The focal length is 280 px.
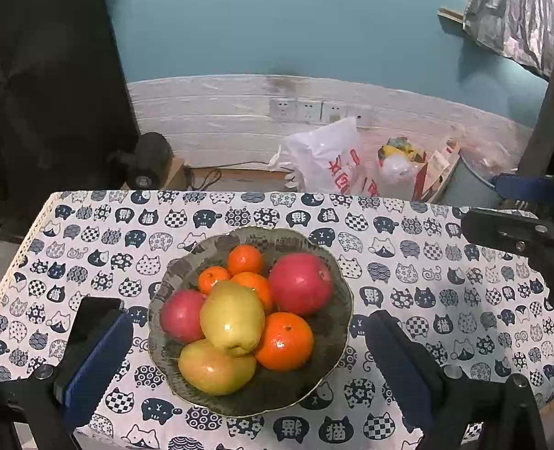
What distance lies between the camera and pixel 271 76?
2.631 feet

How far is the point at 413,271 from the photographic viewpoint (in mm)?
411

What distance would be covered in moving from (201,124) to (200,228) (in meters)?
0.626

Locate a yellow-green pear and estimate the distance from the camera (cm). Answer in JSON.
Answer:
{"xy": [233, 317], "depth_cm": 24.4}

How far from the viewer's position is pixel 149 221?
0.456m

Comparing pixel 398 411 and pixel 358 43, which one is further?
pixel 358 43

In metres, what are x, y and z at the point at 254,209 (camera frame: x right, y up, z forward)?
(-0.037, 0.026, 0.462)

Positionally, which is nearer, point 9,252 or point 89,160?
point 89,160

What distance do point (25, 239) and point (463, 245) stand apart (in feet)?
2.774

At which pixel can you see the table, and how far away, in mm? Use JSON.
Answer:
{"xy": [409, 237], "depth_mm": 448}

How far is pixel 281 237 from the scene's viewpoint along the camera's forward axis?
386mm

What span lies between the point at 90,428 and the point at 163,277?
0.829 ft

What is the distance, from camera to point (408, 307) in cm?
36.9

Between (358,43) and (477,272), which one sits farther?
(358,43)

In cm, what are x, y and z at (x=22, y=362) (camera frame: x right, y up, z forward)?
(-37.2, -20.7, 24.9)

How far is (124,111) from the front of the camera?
2.697ft

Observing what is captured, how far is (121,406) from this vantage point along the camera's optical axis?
0.247 m

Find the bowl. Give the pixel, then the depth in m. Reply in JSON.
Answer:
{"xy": [334, 328], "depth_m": 0.322}

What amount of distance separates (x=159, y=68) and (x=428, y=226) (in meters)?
0.896

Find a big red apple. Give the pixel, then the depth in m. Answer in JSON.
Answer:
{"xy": [301, 284], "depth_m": 0.298}

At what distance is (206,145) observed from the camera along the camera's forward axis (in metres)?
1.001
